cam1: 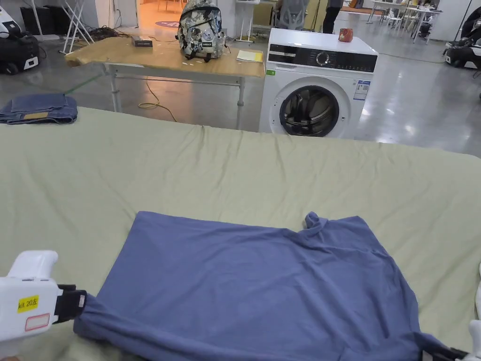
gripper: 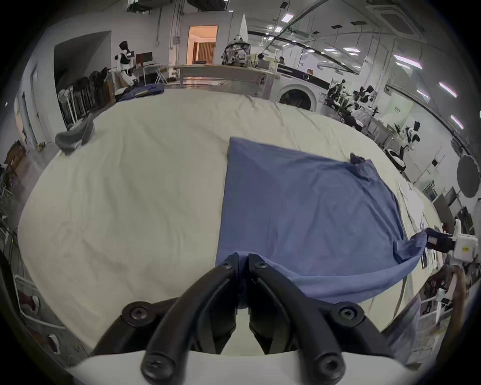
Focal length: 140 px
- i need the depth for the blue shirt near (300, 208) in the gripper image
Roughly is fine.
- around 27 cm
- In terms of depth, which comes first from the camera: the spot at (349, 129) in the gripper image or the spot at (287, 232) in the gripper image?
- the spot at (287, 232) in the gripper image
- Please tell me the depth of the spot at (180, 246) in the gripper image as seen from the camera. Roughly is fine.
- around 19 cm
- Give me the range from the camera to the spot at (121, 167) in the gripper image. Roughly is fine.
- around 25 cm
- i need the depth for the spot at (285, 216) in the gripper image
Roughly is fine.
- around 26 cm
